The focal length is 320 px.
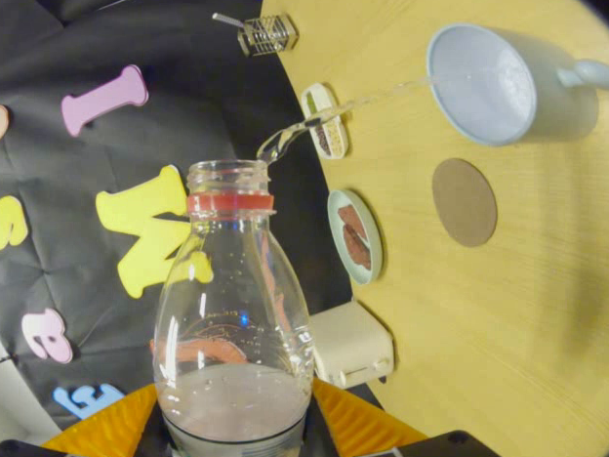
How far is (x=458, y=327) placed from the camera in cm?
34.9

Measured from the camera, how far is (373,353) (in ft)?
1.865

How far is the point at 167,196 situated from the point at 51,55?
74.8 cm

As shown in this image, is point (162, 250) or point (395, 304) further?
point (162, 250)

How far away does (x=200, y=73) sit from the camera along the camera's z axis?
761 mm

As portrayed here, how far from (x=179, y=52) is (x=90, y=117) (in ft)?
1.134

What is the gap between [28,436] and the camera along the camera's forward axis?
2.113ft

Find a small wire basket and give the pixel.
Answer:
(268, 34)

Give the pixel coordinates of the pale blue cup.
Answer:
[500, 84]

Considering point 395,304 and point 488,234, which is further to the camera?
point 395,304

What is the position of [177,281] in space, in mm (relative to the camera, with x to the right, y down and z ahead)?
(-40, 19, 93)

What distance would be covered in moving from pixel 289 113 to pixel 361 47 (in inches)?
19.97

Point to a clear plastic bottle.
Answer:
(230, 353)

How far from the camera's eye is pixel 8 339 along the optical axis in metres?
0.661

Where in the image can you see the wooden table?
(573, 323)

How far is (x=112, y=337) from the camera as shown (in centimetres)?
76.0

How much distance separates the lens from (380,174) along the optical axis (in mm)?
468

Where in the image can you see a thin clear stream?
(348, 107)

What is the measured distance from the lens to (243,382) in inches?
3.46

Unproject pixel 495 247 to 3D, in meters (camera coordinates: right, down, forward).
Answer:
(0.189, 0.016, 0.263)

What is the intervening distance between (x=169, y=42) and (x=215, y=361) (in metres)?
1.013

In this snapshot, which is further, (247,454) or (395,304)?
(395,304)

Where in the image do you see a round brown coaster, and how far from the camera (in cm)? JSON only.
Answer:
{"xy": [464, 201], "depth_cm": 29.5}
